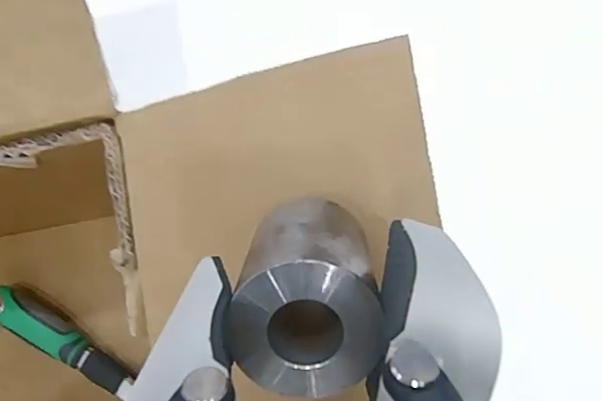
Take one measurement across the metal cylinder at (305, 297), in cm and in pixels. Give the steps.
True size: about 3.3 cm
Edge pixels: (230, 305), (376, 291)
Size in the image = sqrt((376 - 230)^2 + (305 - 291)^2) = 147 px
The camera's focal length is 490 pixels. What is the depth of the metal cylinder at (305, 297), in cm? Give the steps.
Distance = focal length * true size / size in the image = 490 * 3.3 / 147 = 11.0 cm
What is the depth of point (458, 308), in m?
0.099
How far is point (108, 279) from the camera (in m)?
0.359
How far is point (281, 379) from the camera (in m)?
0.113
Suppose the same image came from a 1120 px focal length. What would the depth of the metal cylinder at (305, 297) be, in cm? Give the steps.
Distance = focal length * true size / size in the image = 1120 * 3.3 / 147 = 25.1 cm
